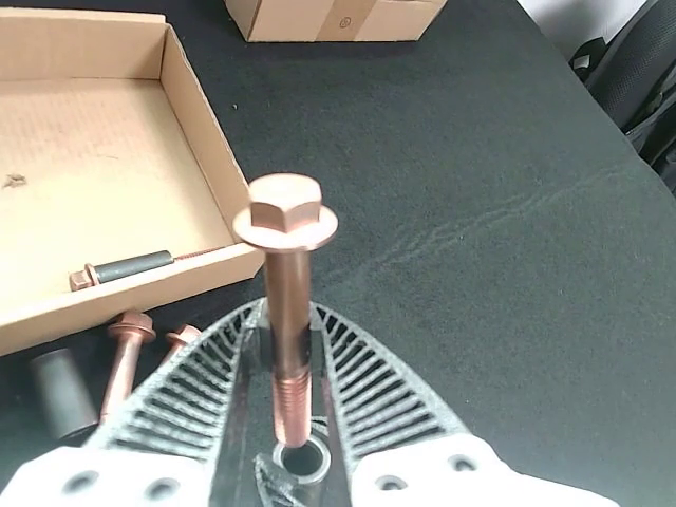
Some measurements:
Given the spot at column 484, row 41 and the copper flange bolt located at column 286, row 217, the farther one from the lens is the spot at column 484, row 41.
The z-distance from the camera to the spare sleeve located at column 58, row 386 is nineteen centimetres.
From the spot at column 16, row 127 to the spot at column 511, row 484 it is twenty-eight centimetres.
